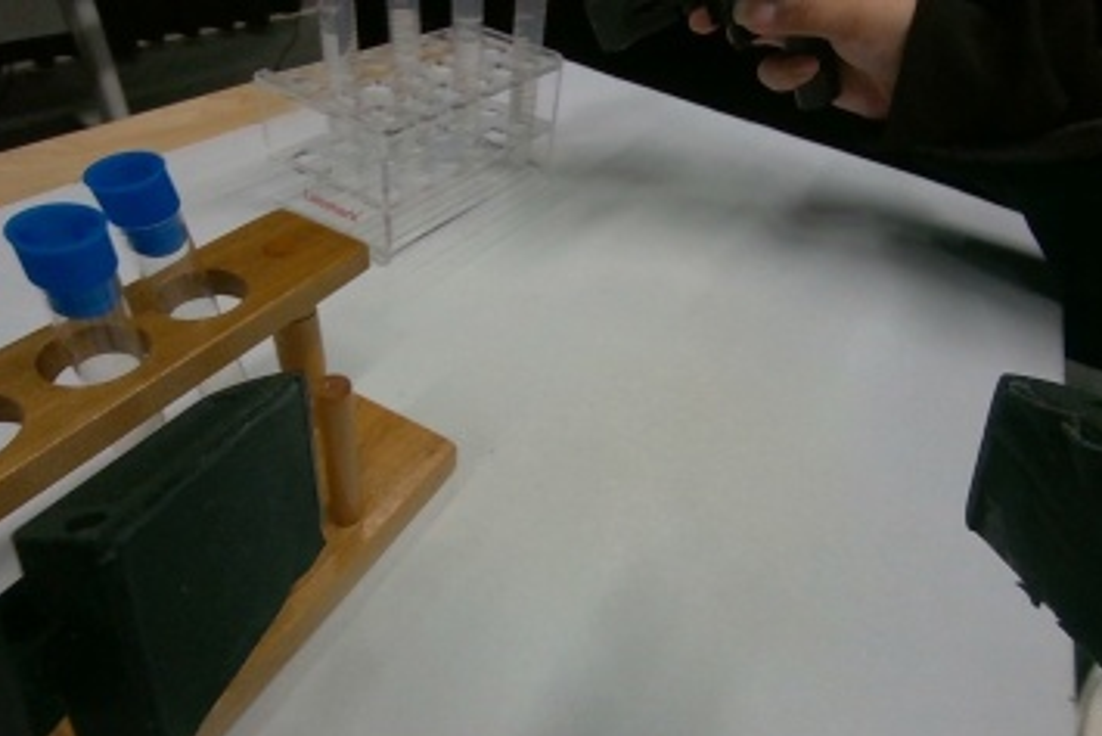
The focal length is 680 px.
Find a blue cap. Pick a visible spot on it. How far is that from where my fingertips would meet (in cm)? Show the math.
Where the fingertips would meet: pixel (638, 418), depth ≈ 11.4 cm
Blue cap: pixel (57, 234), depth ≈ 12.9 cm
Ahead = object depth - fingertip depth = 12.9 - 11.4 = 1.5 cm
Right of the fingertips ≈ -11.1 cm
Down from the fingertips ≈ -3.4 cm
Total distance = sqrt(ahead^2 + right^2 + down^2) = sqrt(1.5^2 + (-11.1)^2 + (-3.4)^2) = 11.7 cm
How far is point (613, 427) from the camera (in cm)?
28.0
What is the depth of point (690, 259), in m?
0.388
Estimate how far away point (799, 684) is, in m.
0.208
